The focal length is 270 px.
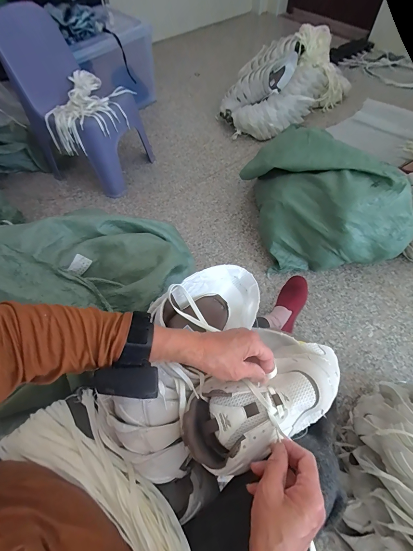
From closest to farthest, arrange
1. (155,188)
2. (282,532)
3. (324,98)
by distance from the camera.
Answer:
1. (282,532)
2. (155,188)
3. (324,98)

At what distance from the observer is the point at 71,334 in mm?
295

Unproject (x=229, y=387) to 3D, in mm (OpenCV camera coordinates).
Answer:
(32, 156, 376)

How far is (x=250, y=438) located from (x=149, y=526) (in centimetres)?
16.6

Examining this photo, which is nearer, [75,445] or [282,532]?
[282,532]

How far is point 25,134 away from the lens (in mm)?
1253

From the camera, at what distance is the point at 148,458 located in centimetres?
37.9

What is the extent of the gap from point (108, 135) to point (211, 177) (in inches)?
18.56

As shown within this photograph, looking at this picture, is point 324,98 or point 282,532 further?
point 324,98

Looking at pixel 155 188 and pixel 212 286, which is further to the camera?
pixel 155 188

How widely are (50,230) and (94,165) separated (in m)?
0.683

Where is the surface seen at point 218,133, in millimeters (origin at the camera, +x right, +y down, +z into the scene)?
(66, -760, 1435)

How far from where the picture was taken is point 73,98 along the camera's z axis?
1028 millimetres

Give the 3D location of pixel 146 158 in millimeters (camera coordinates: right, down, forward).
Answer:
(-309, -603, 1387)

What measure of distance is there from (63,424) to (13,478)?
97mm

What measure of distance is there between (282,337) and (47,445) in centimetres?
39.9

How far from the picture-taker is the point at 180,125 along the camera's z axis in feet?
4.791

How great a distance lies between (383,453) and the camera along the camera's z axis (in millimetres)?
488

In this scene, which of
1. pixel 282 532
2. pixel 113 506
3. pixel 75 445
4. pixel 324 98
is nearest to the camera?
pixel 282 532

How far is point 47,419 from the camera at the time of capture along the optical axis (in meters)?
0.431

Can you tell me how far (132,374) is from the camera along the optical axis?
30.7 centimetres

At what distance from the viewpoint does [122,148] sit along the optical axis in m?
1.365

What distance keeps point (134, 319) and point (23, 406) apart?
16.21 inches
